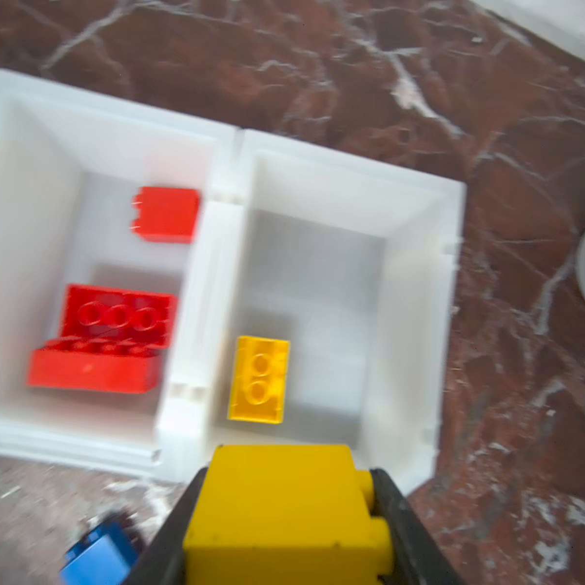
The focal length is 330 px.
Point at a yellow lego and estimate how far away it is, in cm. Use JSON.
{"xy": [258, 386], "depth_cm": 20.8}
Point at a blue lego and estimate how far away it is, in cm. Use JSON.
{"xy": [102, 557], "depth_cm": 19.7}
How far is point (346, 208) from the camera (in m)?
0.210
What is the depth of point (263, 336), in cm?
23.2
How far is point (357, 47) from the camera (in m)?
0.267
